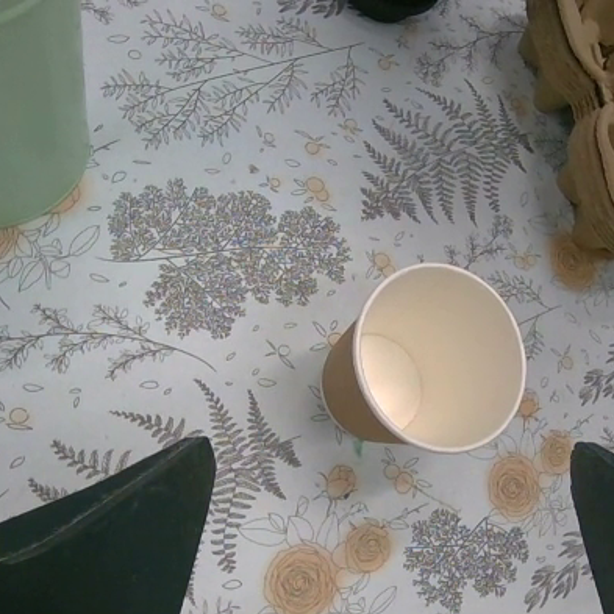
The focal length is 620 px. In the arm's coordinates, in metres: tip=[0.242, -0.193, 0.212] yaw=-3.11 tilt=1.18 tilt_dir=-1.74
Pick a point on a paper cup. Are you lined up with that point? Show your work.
Paper cup: at (427, 374)
Spot straight below the gripper: (228, 498)
Gap right in the image ≈ 0.108 m
Gap up in the image ≈ 0.076 m
Image right, in the arm's axes = (cos(yaw), sin(yaw)) = (cos(-3.11), sin(-3.11)) = (-1.000, -0.032)
Image up, in the arm's axes = (-sin(yaw), cos(yaw)) = (0.032, -1.000)
Move = gap right × image right + gap up × image up = 0.108 × (-1.000, -0.032) + 0.076 × (0.032, -1.000) = (-0.106, -0.079) m
Target = tip + move = (0.242, -0.193) + (-0.106, -0.079) = (0.136, -0.272) m
Length of the move = √((-0.106)² + (-0.079)²) = 0.132 m
Lined up (within 0.02 m)? 0.132 ≥ 0.02, so no
